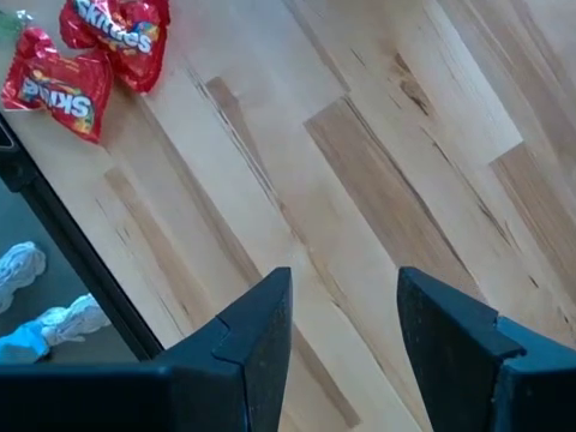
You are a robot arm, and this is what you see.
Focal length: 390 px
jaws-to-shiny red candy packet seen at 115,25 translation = left: 14.6 cm, up: 8.5 cm, forward: 19.3 cm
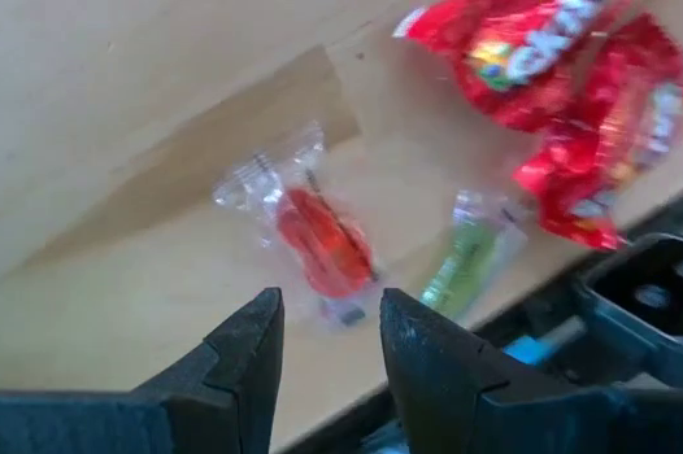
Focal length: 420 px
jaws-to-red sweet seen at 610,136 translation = right: 9.3 cm, up: 4.0 cm, forward: 4.4 cm
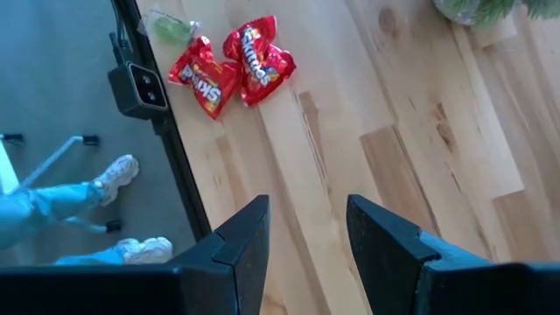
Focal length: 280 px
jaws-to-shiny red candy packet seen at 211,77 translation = left: 8.8 cm, up: 3.1 cm, forward: 20.3 cm
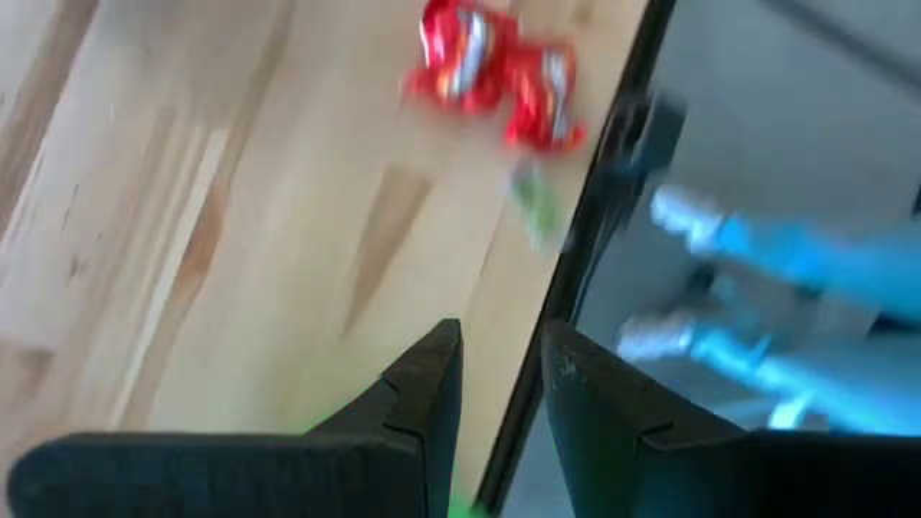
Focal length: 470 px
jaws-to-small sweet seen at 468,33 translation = left: 0.8 cm, up: 9.1 cm, forward: 22.5 cm
